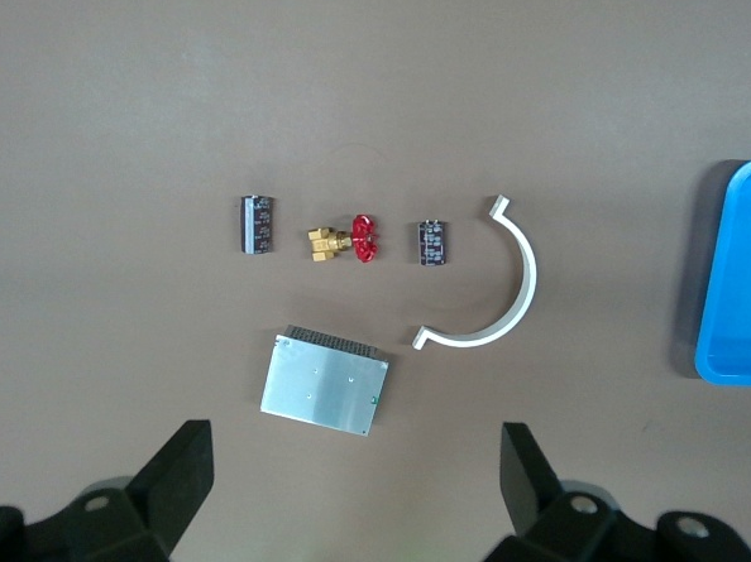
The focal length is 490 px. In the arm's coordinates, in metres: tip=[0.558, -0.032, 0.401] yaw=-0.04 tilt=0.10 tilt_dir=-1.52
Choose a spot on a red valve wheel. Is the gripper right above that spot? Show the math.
Red valve wheel: at (364, 236)
Going straight down, the gripper lands at: (374, 257)
Offset right in the image ≈ -0.009 m
Offset up in the image ≈ 0.024 m
Image right, in the arm's axes = (cos(yaw), sin(yaw)) = (cos(-0.04), sin(-0.04)) = (0.999, -0.040)
Image up, in the arm's axes = (-sin(yaw), cos(yaw)) = (0.040, 0.999)
Move = offset right × image right + offset up × image up = -0.009 × (0.999, -0.040) + 0.024 × (0.040, 0.999) = (-0.008, 0.024) m
Target = tip + move = (0.558, -0.032) + (-0.008, 0.024) = (0.550, -0.008) m
Length of the move = √((-0.008)² + 0.024²) = 0.025 m
Lined up (within 0.02 m)? 0.025 ≥ 0.02, so no
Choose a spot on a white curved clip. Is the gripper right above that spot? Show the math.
White curved clip: at (511, 318)
Going straight down, the gripper lands at: (374, 257)
Offset right in the image ≈ 0.155 m
Offset up in the image ≈ -0.078 m
Image right, in the arm's axes = (cos(yaw), sin(yaw)) = (cos(-0.04), sin(-0.04)) = (0.999, -0.040)
Image up, in the arm's axes = (-sin(yaw), cos(yaw)) = (0.040, 0.999)
Move = offset right × image right + offset up × image up = 0.155 × (0.999, -0.040) + (-0.078) × (0.040, 0.999) = (0.152, -0.084) m
Target = tip + move = (0.558, -0.032) + (0.152, -0.084) = (0.710, -0.116) m
Length of the move = √(0.152² + (-0.084)²) = 0.174 m
Lined up (within 0.02 m)? 0.174 ≥ 0.02, so no
